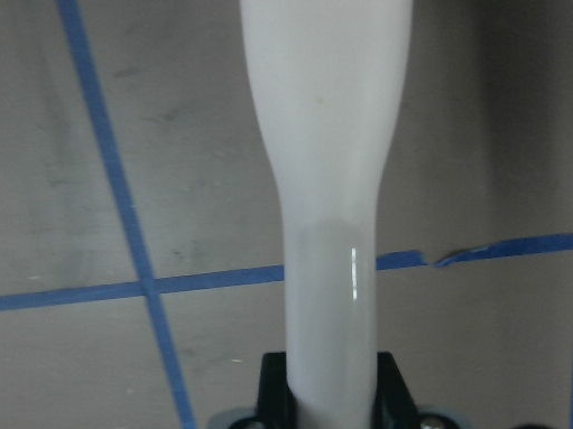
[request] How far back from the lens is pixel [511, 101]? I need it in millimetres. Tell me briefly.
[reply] Measured from the camera, pixel [511, 101] is 241 millimetres away.
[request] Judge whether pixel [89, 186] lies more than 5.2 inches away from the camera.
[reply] yes
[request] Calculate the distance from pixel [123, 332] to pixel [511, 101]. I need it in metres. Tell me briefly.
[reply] The estimated distance from pixel [511, 101] to pixel [123, 332] is 0.248 metres.
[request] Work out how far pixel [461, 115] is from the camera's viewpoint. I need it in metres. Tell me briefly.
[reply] Pixel [461, 115] is at a depth of 0.246 metres.
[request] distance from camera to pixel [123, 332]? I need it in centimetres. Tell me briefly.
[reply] In camera coordinates, pixel [123, 332] has a depth of 31.4 centimetres.
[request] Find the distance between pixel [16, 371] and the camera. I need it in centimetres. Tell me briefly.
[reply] From where the picture was taken, pixel [16, 371] is about 33.4 centimetres away.
